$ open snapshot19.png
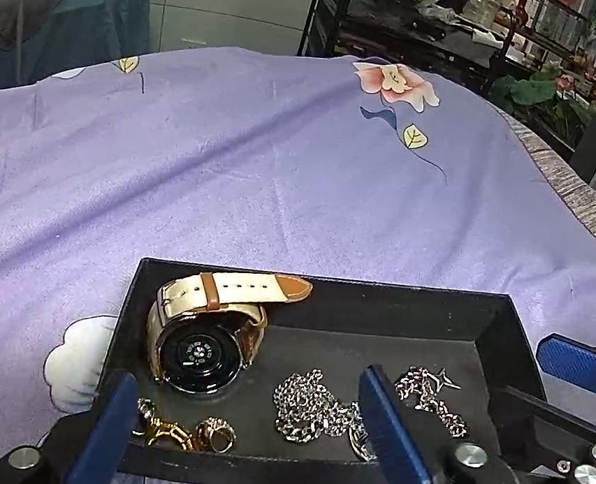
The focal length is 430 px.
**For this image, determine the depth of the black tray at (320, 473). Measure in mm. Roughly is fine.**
~144mm

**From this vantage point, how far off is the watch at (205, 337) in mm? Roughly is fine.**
~202mm

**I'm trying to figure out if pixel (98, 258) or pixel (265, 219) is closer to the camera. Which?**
pixel (98, 258)

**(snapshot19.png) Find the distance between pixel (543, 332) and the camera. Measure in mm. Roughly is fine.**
~254mm

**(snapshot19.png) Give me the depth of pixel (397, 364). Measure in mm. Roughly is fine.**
~222mm

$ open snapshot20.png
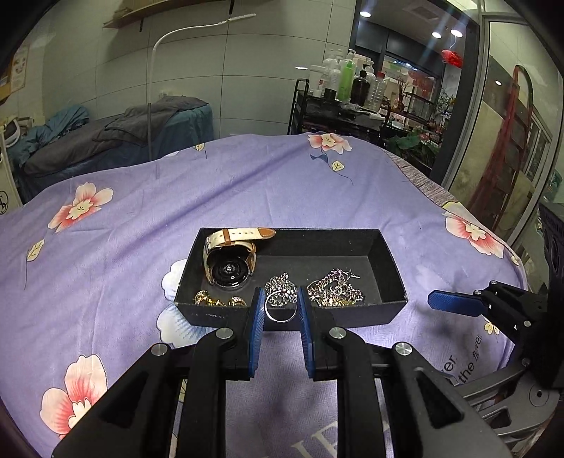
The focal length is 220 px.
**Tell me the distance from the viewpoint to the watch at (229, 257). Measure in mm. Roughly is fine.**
~229mm

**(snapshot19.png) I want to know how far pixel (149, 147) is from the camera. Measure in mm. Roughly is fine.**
~296mm

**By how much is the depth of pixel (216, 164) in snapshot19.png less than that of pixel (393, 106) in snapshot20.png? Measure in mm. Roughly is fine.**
2893mm

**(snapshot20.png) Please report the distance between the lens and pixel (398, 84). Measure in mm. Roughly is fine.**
~2931mm

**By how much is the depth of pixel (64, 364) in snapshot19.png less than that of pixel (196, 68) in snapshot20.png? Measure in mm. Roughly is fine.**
796mm

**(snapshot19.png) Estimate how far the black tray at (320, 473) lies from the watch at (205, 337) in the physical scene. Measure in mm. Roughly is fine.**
~90mm

